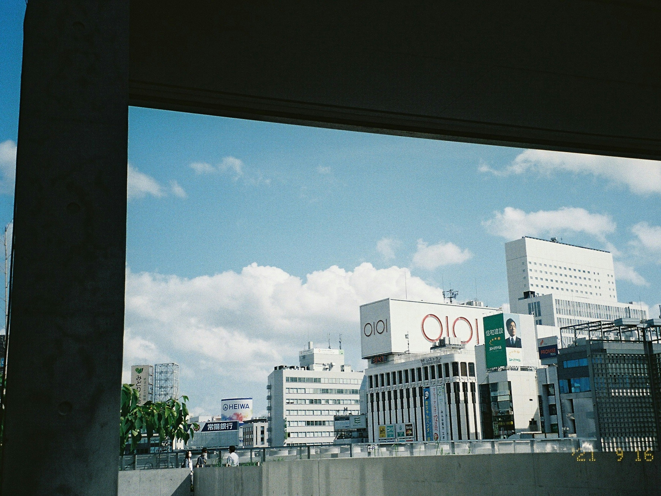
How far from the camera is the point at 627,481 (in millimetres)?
6102

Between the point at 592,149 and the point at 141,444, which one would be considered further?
the point at 141,444

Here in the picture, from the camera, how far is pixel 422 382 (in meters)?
71.0

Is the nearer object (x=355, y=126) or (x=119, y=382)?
(x=119, y=382)

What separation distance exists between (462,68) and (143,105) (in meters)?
2.04

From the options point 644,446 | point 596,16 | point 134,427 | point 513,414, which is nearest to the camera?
point 596,16

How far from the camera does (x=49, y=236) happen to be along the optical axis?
203 centimetres

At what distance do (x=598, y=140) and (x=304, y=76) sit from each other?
2599mm

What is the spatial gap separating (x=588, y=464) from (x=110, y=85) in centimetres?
596

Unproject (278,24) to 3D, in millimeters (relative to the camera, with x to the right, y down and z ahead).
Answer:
(-280, -1206, 3584)

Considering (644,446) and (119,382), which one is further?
(644,446)

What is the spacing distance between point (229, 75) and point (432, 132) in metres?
1.67

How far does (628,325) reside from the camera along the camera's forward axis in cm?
726

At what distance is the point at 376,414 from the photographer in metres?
76.7

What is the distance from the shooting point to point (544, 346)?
236ft

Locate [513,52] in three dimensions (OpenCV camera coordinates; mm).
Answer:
(1099, -1172, 3950)

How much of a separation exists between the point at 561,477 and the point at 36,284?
20.3 ft

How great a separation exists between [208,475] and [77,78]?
14244 mm

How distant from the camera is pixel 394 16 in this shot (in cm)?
355

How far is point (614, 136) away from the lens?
5.21 metres

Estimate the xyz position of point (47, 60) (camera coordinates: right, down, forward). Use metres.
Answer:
(-0.91, -0.60, 2.16)

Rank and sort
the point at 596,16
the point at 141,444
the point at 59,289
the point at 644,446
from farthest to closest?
the point at 141,444 → the point at 644,446 → the point at 596,16 → the point at 59,289

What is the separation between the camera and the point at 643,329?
7318mm
